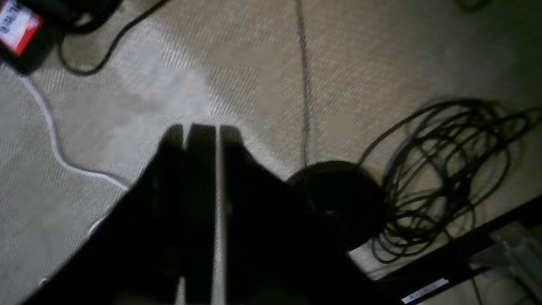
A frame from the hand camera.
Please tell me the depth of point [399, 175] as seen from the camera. 585 mm
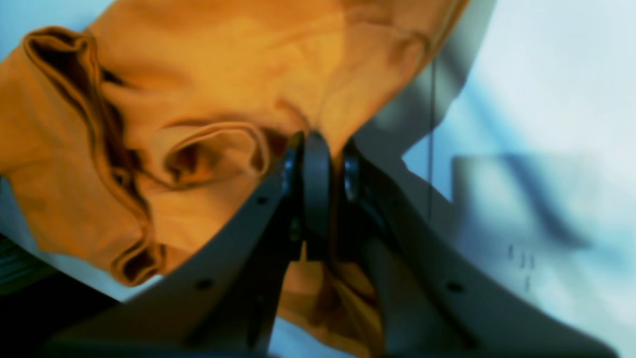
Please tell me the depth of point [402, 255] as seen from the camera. 65 mm
